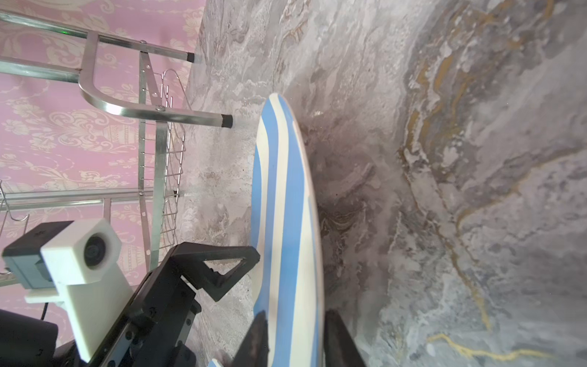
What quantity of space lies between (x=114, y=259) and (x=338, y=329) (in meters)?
0.17

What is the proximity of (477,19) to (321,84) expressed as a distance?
0.310 ft

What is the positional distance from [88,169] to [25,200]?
0.21 meters

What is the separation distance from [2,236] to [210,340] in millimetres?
738

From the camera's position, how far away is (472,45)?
10.1 centimetres

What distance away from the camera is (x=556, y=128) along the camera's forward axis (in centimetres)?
8.2

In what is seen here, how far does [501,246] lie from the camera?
9.6cm

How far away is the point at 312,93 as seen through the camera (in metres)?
0.19

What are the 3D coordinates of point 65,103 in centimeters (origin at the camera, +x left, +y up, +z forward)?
(48.2, 15.8, 52.5)

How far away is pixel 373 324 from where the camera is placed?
0.15 metres

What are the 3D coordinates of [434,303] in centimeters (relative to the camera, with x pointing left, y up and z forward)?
(-6.7, -5.3, 11.8)

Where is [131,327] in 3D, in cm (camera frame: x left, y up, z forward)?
(12.4, -10.3, 19.0)

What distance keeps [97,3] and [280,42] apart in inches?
14.47

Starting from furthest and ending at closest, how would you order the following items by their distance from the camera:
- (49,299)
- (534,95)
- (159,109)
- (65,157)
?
(65,157) > (159,109) > (49,299) > (534,95)

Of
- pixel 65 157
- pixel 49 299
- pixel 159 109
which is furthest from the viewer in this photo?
pixel 65 157

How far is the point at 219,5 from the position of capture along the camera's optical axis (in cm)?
34.3

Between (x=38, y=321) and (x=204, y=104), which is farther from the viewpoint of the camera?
(x=204, y=104)

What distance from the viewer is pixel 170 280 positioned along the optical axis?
223 mm

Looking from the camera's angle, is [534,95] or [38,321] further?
[38,321]

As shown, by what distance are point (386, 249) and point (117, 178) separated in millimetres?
930

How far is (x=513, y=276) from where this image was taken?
3.65 inches

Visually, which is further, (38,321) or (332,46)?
(38,321)

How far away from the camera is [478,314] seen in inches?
4.03
